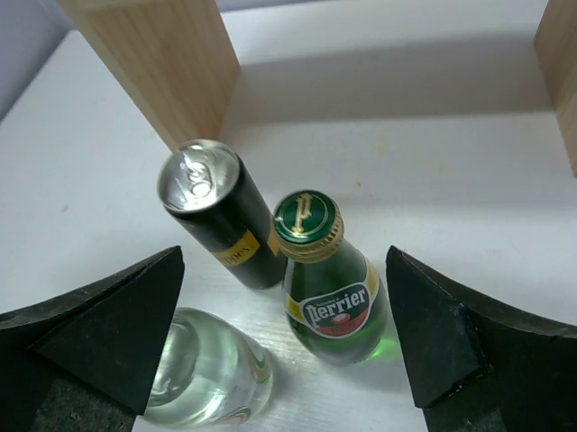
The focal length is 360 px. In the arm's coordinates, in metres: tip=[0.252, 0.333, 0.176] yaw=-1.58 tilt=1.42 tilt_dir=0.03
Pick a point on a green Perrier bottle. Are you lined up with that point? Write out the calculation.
Green Perrier bottle: at (329, 279)
Where the gripper would land if lowered straight down: (283, 258)
Error right in the image ~ 0.016 m
Error up in the image ~ -0.003 m
Image right, in the arm's axes = (cos(yaw), sin(yaw)) = (cos(-1.58), sin(-1.58)) = (-0.009, -1.000)
Image up, in the arm's axes = (-sin(yaw), cos(yaw)) = (1.000, -0.009)
Move = error right * image right + error up * image up = 0.016 * (-0.009, -1.000) + (-0.003) * (1.000, -0.009) = (-0.003, -0.016) m
Goal = tip + move = (0.252, 0.333) + (-0.003, -0.016) = (0.249, 0.317) m
Distance to move = sqrt((-0.003)**2 + (-0.016)**2) = 0.016 m
Lined up (within 0.02 m)? 0.016 < 0.02, so yes
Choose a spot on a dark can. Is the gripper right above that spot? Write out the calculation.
Dark can: at (221, 216)
Where the gripper would land if lowered straight down: (283, 258)
Error right in the image ~ -0.049 m
Error up in the image ~ 0.047 m
Image right, in the arm's axes = (cos(yaw), sin(yaw)) = (cos(-1.58), sin(-1.58)) = (-0.009, -1.000)
Image up, in the arm's axes = (-sin(yaw), cos(yaw)) = (1.000, -0.009)
Move = error right * image right + error up * image up = -0.049 * (-0.009, -1.000) + 0.047 * (1.000, -0.009) = (0.047, 0.049) m
Goal = tip + move = (0.252, 0.333) + (0.047, 0.049) = (0.299, 0.382) m
Distance to move = sqrt(0.047**2 + 0.049**2) = 0.068 m
Lined up (within 0.02 m)? 0.068 >= 0.02, so no
